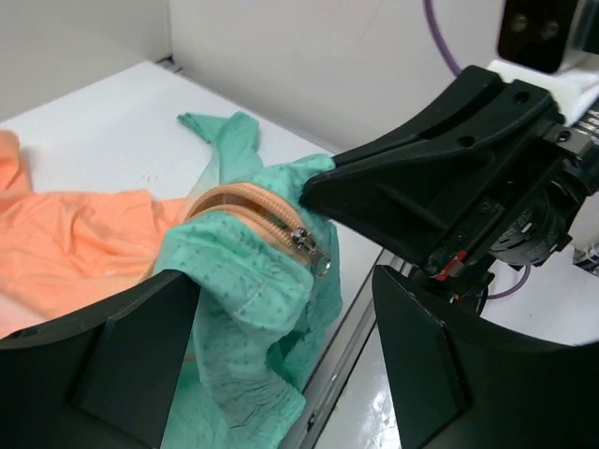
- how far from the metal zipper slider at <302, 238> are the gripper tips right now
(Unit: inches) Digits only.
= 0.6
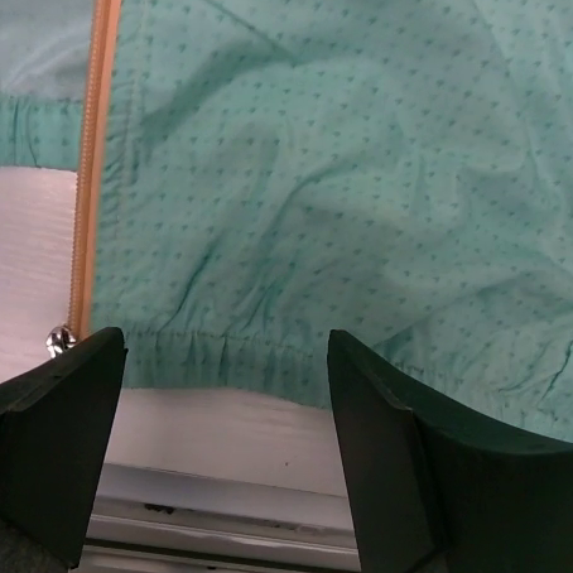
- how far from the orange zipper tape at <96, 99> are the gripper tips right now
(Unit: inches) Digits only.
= 3.2
